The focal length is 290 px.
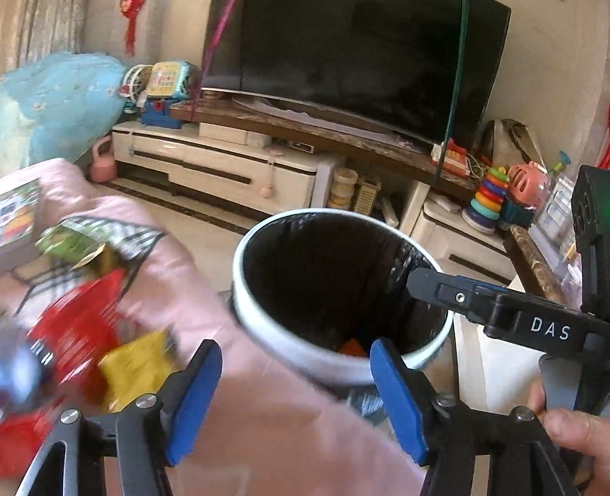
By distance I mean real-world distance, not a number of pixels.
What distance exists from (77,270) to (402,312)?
1.099ft

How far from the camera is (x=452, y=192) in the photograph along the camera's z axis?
0.90 meters

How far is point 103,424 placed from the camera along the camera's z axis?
0.188 feet

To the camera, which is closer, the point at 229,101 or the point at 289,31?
the point at 289,31

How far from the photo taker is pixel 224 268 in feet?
3.12

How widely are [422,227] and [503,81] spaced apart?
0.81m

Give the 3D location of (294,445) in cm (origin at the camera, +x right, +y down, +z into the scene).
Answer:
(-0.5, 10.5, 12.8)

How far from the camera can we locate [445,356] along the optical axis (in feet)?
2.52

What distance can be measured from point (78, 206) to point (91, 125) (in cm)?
129.4

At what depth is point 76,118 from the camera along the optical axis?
993mm

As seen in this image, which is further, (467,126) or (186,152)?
(186,152)

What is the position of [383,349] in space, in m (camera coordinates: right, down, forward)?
(0.030, 0.038, 0.101)

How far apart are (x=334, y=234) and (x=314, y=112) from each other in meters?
0.90

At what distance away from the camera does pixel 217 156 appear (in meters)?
1.08

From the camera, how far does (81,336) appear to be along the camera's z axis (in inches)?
4.17

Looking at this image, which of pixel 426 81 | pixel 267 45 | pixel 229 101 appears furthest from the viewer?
pixel 229 101

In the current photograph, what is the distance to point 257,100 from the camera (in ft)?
3.73

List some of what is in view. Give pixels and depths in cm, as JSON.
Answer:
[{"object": "low white cabinet", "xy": [217, 166], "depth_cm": 109.8}, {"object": "TV", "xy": [348, 44], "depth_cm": 89.7}, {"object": "white-rimmed trash bin", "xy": [245, 319], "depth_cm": 18.9}]
